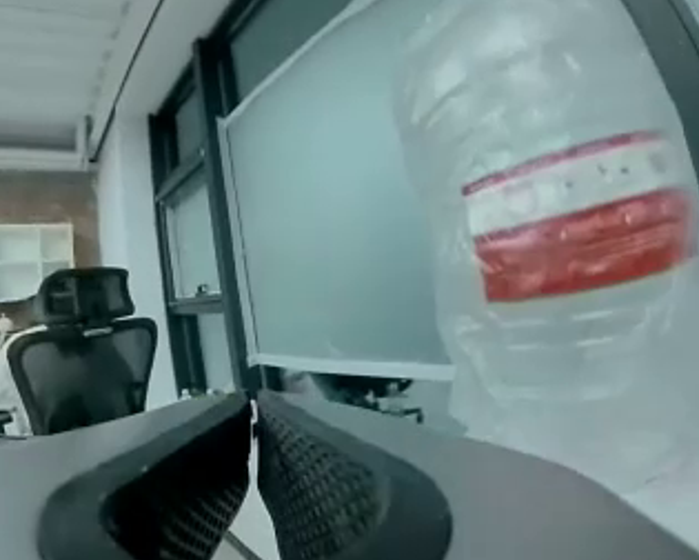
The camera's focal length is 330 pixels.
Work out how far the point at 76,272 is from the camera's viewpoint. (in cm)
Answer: 75.7 cm
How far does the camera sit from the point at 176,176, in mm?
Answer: 1767 mm
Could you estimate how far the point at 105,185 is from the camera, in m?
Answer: 2.180 m
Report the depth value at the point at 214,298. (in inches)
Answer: 65.1 in
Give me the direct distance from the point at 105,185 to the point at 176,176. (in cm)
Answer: 104.0 cm
